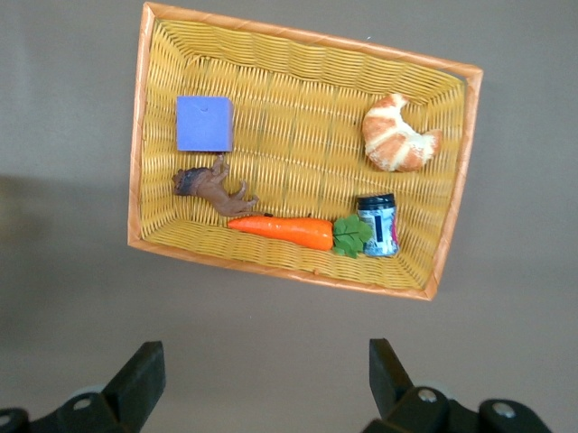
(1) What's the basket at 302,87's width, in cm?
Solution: 39.2 cm wide.
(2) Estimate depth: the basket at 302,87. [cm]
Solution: 45.6 cm or so.
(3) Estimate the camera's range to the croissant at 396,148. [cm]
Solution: About 42.0 cm.
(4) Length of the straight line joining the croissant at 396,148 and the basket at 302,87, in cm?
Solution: Just about 14.6 cm.
